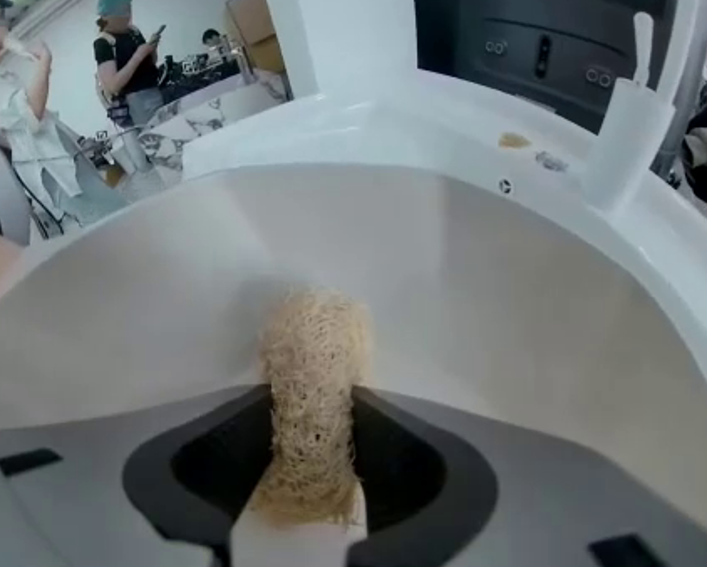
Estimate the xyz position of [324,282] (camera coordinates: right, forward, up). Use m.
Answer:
(-0.017, 0.143, 0.000)

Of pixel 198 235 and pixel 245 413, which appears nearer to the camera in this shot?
pixel 245 413

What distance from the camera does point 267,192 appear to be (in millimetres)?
118

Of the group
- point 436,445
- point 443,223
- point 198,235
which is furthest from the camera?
point 443,223

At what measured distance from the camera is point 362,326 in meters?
0.11

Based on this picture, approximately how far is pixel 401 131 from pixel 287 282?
1.135 feet

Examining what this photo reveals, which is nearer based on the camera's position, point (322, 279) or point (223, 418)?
point (223, 418)

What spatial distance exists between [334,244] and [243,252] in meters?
0.05

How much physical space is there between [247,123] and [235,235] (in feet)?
1.21

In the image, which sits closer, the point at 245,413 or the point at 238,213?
the point at 245,413

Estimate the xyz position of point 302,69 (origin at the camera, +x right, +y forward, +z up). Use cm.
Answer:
(-9.1, 40.7, 43.4)

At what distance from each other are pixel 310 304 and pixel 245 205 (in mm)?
63

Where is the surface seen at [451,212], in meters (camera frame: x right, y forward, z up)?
(0.054, 0.133, 0.038)

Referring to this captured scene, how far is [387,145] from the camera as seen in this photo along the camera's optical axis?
0.37 metres

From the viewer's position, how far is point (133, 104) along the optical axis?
3.051ft

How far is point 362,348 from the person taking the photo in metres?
0.11

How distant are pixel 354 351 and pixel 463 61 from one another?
0.73 m

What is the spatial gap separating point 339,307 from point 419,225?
0.07 meters

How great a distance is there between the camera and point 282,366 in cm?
9.6

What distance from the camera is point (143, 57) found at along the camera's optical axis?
79.3 cm

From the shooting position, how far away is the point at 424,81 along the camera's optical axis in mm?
378

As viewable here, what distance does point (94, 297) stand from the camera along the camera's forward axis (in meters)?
0.08

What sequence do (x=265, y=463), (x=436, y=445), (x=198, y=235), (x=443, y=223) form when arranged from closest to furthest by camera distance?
(x=436, y=445) < (x=265, y=463) < (x=198, y=235) < (x=443, y=223)
